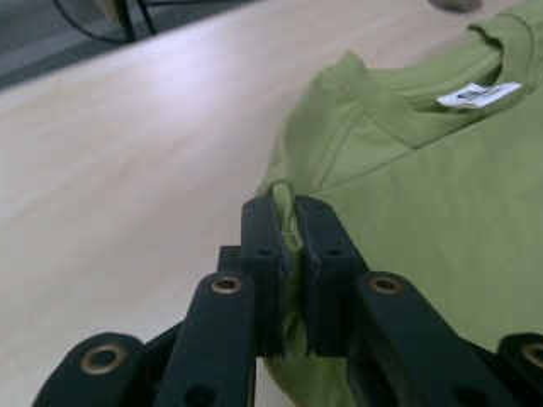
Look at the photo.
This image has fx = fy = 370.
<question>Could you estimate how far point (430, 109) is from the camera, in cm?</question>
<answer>It's about 23.3 cm away.</answer>
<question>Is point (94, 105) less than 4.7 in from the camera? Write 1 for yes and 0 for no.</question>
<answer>0</answer>
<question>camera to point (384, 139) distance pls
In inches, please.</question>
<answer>I'd estimate 8.2 in.</answer>
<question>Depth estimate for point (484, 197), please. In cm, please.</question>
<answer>The depth is 20.5 cm.</answer>
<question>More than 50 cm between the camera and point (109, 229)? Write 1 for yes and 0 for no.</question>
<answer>0</answer>
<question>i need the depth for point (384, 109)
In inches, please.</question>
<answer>The camera is 8.5 in from point (384, 109).</answer>
